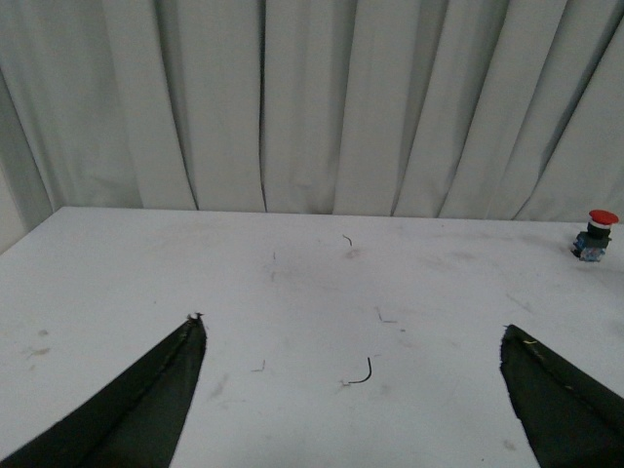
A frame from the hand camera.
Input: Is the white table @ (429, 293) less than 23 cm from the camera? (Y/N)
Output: N
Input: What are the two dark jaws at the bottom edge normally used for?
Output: gripping and picking up objects
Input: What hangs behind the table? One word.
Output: curtain
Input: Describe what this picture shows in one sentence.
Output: A mostly bare white table with a few dark marks or bits on it and a small red-topped device at the far right, with a pale curtain behind and two dark gripper fingers in the foreground.
